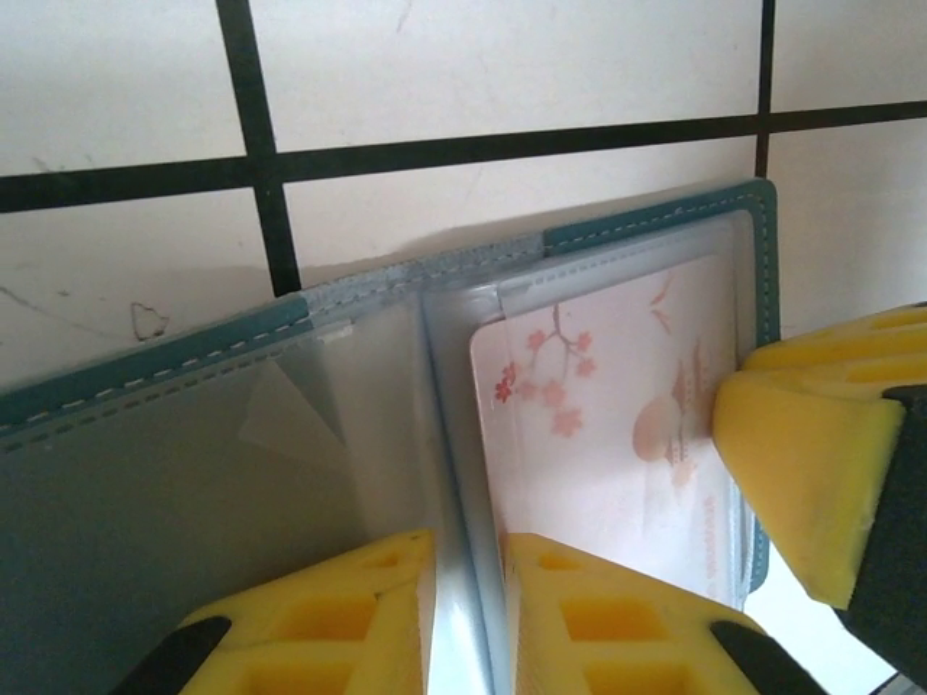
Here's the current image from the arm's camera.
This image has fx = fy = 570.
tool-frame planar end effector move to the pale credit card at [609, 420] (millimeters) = 24 to the right, 17 up
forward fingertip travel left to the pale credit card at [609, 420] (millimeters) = 15
